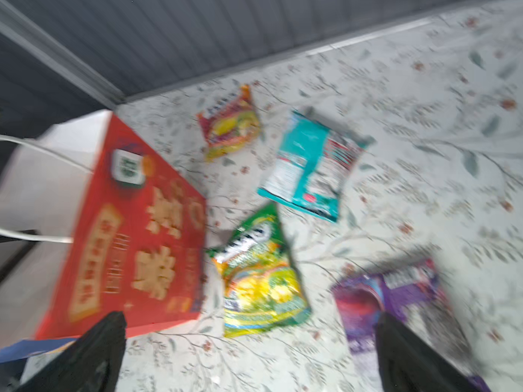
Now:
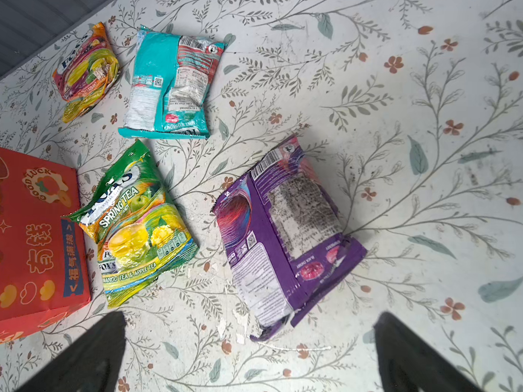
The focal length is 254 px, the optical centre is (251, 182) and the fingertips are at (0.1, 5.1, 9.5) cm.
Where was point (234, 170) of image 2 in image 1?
[355, 259]
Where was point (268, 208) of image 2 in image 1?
[402, 320]
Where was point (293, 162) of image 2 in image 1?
[431, 288]
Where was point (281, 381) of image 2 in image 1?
out of view
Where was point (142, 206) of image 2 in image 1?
[269, 263]
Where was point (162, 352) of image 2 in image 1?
out of view
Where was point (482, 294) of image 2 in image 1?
out of view
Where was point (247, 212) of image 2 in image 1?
[377, 312]
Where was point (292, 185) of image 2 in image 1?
[431, 311]
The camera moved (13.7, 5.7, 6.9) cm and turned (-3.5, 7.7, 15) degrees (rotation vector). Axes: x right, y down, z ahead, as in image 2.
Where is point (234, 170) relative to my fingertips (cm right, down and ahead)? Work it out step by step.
Match in image 1: (355, 259)
Lens distortion: small
Without the rotation = (355, 259) rotated by (3.5, -7.7, -15) degrees = (329, 216)
Shift in x = 329 - 234 = 95 px
Pixels from centre = 329 - 251 = 78 px
Depth = (focal length · move right - pixels from centre · move ahead) / shift = (254 · 13.7 - 78 · 6.9) / 95 = (3479.8 - 538.2) / 95 = 2941.6 / 95 = 31.0 cm
Right of the camera = (x - centre x) · depth / focal length = (234 - 251) · 31.0 / 254 = -2.1 cm
Down from the camera = (y - centre y) · depth / focal length = (170 - 182) · 31.0 / 254 = -1.5 cm
From the fingertips = (right, down, depth) - fingertips = (-2.1, -1.5, 31.0) - (0.1, 5.1, 9.5) = (-2.2, -6.6, 21.5) cm
If I closed now, would that point be between the fingertips? no
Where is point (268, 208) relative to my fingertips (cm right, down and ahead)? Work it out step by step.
Match in image 1: (402, 320)
Lens distortion: small
Without the rotation = (402, 320) rotated by (3.5, -7.7, -15) degrees = (381, 257)
Shift in x = 381 - 268 = 113 px
Pixels from centre = 381 - 251 = 130 px
Depth = (focal length · move right - pixels from centre · move ahead) / shift = (254 · 13.7 - 130 · 6.9) / 113 = (3479.8 - 897) / 113 = 2582.8 / 113 = 22.9 cm
Right of the camera = (x - centre x) · depth / focal length = (268 - 251) · 22.9 / 254 = 1.5 cm
Down from the camera = (y - centre y) · depth / focal length = (208 - 182) · 22.9 / 254 = 2.3 cm
From the fingertips = (right, down, depth) - fingertips = (1.5, 2.3, 22.9) - (0.1, 5.1, 9.5) = (1.4, -2.8, 13.4) cm
If I closed now, would that point be between the fingertips? no
